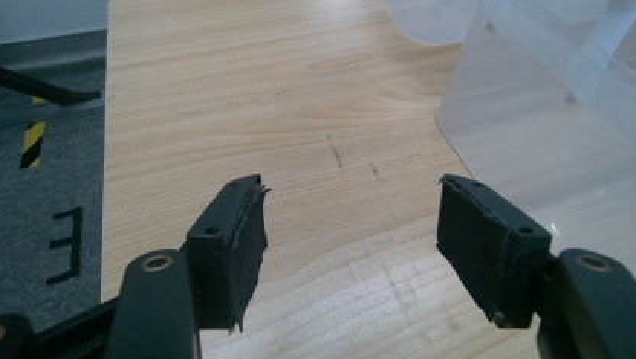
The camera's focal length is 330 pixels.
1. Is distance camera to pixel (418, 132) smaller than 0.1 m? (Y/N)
N.
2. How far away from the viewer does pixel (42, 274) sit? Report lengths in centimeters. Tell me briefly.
From the lens, pixel (42, 274) is about 75.2 cm away.
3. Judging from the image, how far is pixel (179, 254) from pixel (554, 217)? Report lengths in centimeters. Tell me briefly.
The straight-line distance between pixel (179, 254) and pixel (554, 217) is 19.4 cm.
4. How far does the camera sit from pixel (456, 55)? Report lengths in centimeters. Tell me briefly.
Relative to the camera, pixel (456, 55) sits at a depth of 30.0 cm.
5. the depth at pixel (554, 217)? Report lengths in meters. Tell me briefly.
Along the camera's viewing axis, pixel (554, 217) is 0.180 m out.
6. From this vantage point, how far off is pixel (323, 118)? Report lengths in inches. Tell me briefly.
Along the camera's viewing axis, pixel (323, 118) is 9.8 in out.
